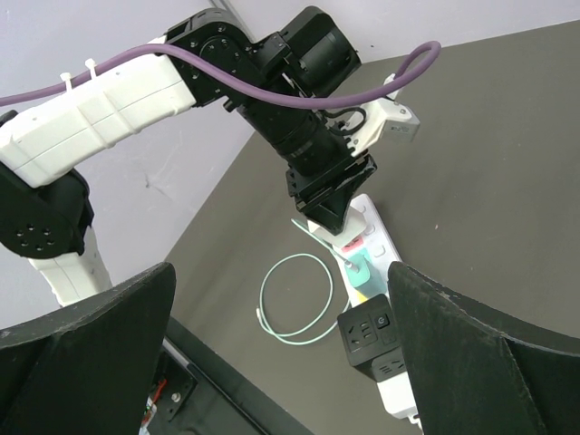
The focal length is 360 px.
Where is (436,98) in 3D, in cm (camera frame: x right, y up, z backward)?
(26.0, 21.7, -62.5)

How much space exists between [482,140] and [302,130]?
31.6 cm

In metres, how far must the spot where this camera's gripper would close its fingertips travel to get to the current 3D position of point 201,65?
0.21

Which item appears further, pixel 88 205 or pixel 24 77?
pixel 24 77

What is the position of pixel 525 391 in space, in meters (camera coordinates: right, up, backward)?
(0.042, -0.031, -0.063)

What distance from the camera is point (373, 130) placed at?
0.36 metres

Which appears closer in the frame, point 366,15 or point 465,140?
point 465,140

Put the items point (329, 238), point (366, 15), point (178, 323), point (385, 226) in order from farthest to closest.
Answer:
point (366, 15) → point (178, 323) → point (385, 226) → point (329, 238)

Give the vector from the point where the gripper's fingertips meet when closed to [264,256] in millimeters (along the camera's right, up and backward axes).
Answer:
(-43, -44, -497)

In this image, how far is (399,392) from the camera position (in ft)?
1.18

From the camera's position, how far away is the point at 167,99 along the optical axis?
308 millimetres

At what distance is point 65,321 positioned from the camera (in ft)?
0.28

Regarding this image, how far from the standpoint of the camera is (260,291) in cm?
59.8

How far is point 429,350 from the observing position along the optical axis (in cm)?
10.6

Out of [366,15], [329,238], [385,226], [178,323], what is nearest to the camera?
[329,238]

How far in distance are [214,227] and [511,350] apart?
2.511 ft

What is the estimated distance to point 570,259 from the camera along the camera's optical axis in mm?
366

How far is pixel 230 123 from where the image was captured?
3.243 feet

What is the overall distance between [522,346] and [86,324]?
0.09 m

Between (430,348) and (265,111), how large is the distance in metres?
0.28

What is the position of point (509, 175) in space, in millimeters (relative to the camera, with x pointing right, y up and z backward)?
(288, 59, -460)

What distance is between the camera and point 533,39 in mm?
573

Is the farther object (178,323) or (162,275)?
(178,323)

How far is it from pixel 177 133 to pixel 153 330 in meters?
0.85

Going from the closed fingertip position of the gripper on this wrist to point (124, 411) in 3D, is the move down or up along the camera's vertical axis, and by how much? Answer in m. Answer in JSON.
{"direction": "down", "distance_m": 0.036}

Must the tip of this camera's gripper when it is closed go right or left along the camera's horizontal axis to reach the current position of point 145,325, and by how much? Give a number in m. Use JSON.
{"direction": "left", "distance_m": 0.045}

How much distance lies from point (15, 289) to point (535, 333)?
0.91m
